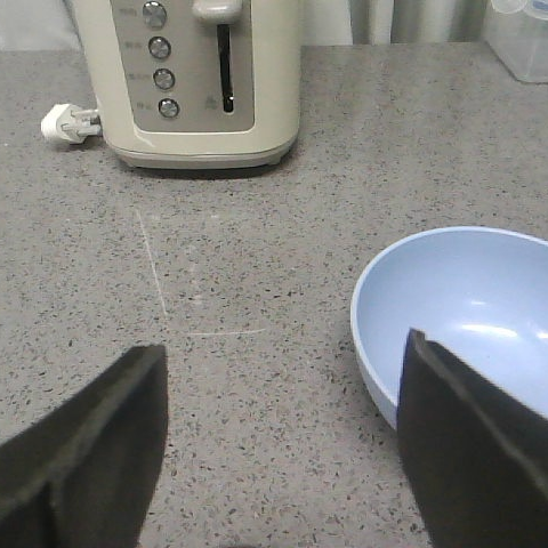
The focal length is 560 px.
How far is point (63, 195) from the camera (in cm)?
41.0
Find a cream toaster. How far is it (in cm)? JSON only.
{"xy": [201, 79], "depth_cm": 36.3}
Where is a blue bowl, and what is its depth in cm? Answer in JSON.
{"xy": [508, 321], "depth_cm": 30.2}
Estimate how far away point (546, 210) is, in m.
0.394
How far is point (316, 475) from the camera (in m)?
0.254
